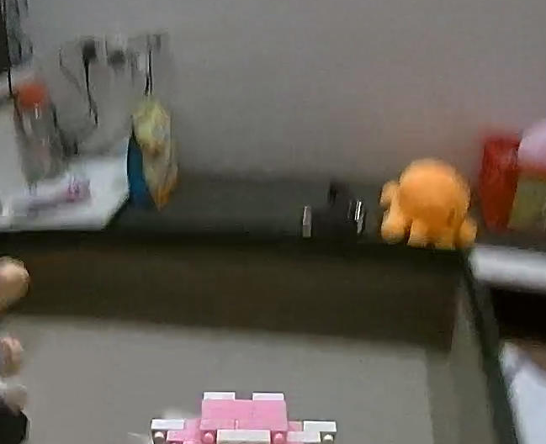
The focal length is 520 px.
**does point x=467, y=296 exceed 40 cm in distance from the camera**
no

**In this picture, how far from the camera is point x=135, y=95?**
~122.7 cm

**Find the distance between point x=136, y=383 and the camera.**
~23.6 cm

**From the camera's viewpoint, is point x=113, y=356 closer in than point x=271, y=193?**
yes

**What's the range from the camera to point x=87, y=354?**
~25.5 cm

